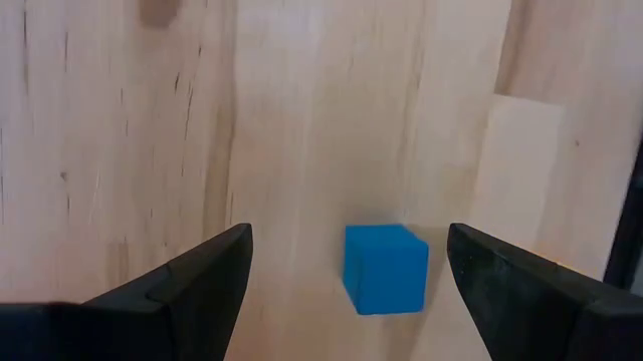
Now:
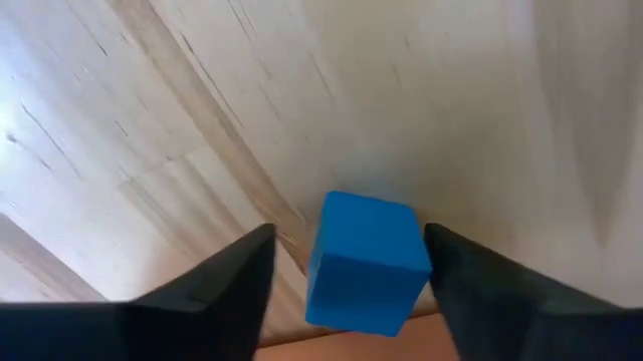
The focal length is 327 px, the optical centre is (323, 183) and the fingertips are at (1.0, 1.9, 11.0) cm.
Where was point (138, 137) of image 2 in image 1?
[157, 223]
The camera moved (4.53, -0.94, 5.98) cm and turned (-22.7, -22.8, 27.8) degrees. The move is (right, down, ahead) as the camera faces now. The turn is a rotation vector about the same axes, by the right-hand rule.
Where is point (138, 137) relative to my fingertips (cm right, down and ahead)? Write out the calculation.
In image 1: (157, 223)
Lens distortion: small
Without the rotation = (157, 223) rotated by (22.7, 22.8, -27.8) degrees = (300, 134)
Shift in x = 300 − 138 = 162 px
Pixels from centre = 300 − 323 = -23 px
Depth = (focal length × move right − pixels from centre × move ahead) / shift = (327 × 4.53 − (-23) × 5.98) / 162 = (1481.31 − (-137.54)) / 162 = 1618.85 / 162 = 10.0 cm
Right of the camera = (x − centre x) × depth / focal length = (138 − 323) × 10.0 / 327 = -5.7 cm
Down from the camera = (y − centre y) × depth / focal length = (137 − 183) × 10.0 / 327 = -1.4 cm
From the fingertips = (right, down, depth) − fingertips = (-5.7, -1.4, 10.0) − (1.0, 1.9, 11.0) = (-6.7, -3.3, -1.0) cm
Between the fingers? no
